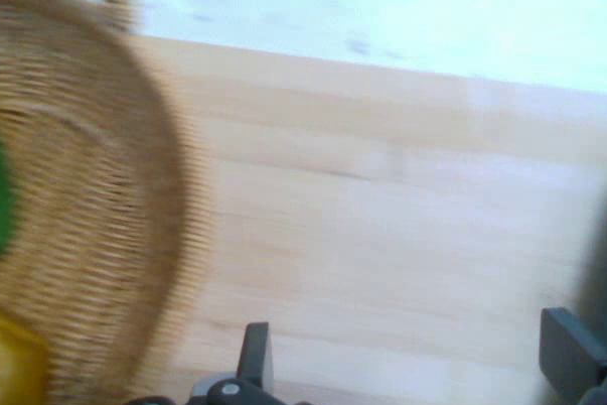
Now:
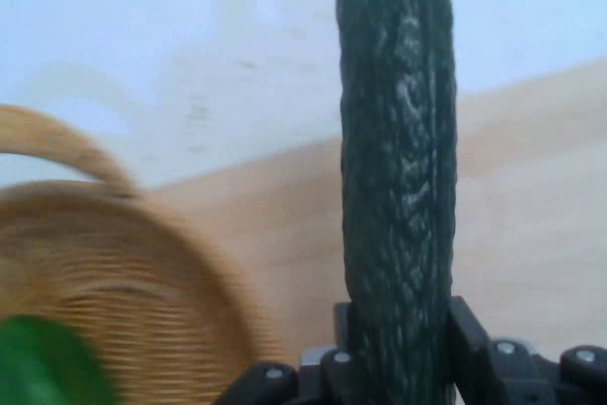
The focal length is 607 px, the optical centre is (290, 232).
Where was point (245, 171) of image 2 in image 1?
[217, 56]
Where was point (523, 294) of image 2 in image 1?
[433, 269]
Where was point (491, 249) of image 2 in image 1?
[421, 219]
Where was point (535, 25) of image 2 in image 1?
[539, 28]
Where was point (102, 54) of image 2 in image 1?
out of view
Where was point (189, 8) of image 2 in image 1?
out of view
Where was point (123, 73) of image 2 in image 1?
out of view
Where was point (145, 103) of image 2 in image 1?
out of view
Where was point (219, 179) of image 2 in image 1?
[189, 54]
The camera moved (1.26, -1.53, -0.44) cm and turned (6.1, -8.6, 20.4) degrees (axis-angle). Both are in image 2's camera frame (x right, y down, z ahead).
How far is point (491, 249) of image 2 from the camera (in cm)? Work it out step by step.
Match in image 1: (421, 219)
Lens distortion: small
Without the rotation = (421, 219) rotated by (-6.1, 8.6, -20.4) degrees = (516, 220)
Parallax in y = 220 − 249 = -29 px
Pixels from centre = 220 − 232 = -12 px
Depth = (focal length × move down − pixels from centre × move ahead) ÷ parallax = (607 × (-1.53) − (-12) × (-0.44)) ÷ (-29) = (-928.71 − 5.28) ÷ (-29) = -933.99 ÷ (-29) = 32.2 cm
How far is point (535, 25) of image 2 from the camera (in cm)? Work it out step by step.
Match in image 1: (539, 28)
Lens distortion: small
Without the rotation = (539, 28) rotated by (-6.1, 8.6, -20.4) degrees = (558, -5)
Parallax in y = -5 − 25 = -30 px
Pixels from centre = -5 − 232 = -237 px
Depth = (focal length × move down − pixels from centre × move ahead) ÷ parallax = (607 × (-1.53) − (-237) × (-0.44)) ÷ (-30) = (-928.71 − 104.28) ÷ (-30) = -1032.99 ÷ (-30) = 34.4 cm
